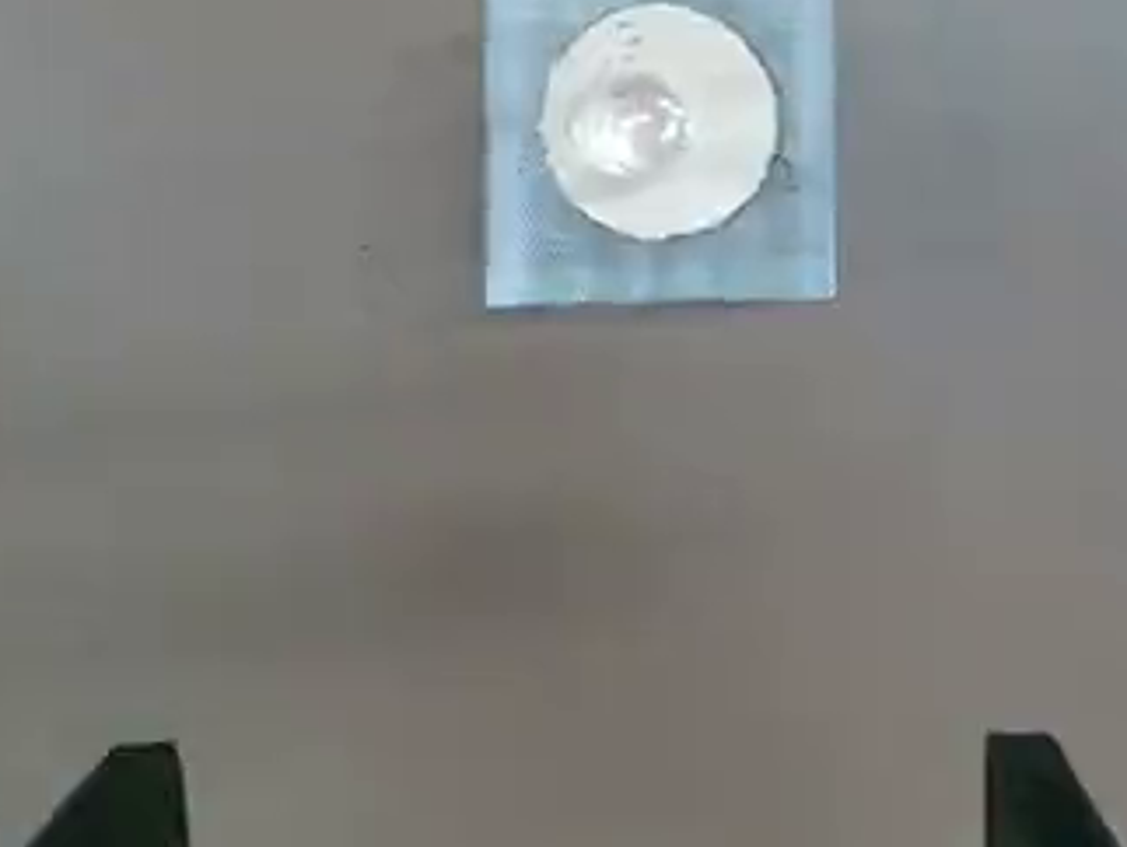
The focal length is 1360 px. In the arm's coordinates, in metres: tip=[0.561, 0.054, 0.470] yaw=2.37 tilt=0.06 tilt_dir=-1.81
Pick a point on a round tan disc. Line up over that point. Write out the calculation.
Round tan disc: pixel (656, 124)
Spot straight below the gripper: (688, 323)
Error right in the image ≈ -0.008 m
Error up in the image ≈ 0.084 m
Image right, in the arm's axes = (cos(yaw), sin(yaw)) = (cos(2.37), sin(2.37)) = (-0.717, 0.697)
Image up, in the arm's axes = (-sin(yaw), cos(yaw)) = (-0.697, -0.717)
Move = error right · image right + error up · image up = -0.008 · (-0.717, 0.697) + 0.084 · (-0.697, -0.717) = (-0.053, -0.066) m
Goal = tip + move = (0.561, 0.054) + (-0.053, -0.066) = (0.508, -0.012) m
Length of the move = √((-0.053)² + (-0.066)²) = 0.085 m
Lined up before the move (within 0.02 m)? 0.085 ≥ 0.02, so no
